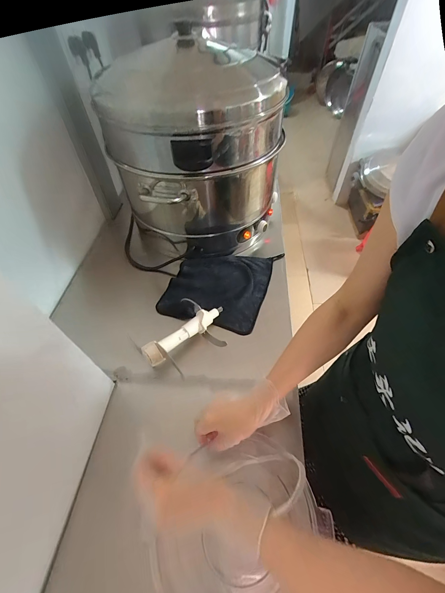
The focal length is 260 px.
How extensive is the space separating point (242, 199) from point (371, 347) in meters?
0.562

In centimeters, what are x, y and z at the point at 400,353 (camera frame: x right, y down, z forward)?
(18.9, 6.1, 27.7)

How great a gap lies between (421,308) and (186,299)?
518 mm

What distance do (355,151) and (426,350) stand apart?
2.271 metres

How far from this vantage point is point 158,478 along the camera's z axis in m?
0.311

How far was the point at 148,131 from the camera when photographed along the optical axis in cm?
56.6

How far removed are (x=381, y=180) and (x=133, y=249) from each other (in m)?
1.817

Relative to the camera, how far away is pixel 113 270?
0.874m

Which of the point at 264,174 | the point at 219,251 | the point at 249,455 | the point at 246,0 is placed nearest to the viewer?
the point at 249,455

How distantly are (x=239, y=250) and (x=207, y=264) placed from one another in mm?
125

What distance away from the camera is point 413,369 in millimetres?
264

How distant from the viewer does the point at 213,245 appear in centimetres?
79.7

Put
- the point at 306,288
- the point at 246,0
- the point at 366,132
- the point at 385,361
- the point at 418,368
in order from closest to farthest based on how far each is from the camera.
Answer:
the point at 418,368 → the point at 385,361 → the point at 246,0 → the point at 306,288 → the point at 366,132

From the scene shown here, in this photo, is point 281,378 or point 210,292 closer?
point 281,378

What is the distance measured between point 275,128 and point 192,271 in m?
0.450

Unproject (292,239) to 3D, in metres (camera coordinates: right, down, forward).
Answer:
(0.572, -0.472, 2.145)

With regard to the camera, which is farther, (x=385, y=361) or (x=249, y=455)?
(x=249, y=455)

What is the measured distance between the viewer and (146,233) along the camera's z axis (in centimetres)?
95.0

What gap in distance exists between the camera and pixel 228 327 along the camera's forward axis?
0.690m

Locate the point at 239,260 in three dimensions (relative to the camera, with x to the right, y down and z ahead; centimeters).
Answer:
(5.4, -11.2, 82.3)

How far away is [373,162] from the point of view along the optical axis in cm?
184.8

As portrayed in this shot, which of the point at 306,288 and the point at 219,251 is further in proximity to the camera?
the point at 306,288

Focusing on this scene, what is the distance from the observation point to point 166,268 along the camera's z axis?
33.13 inches
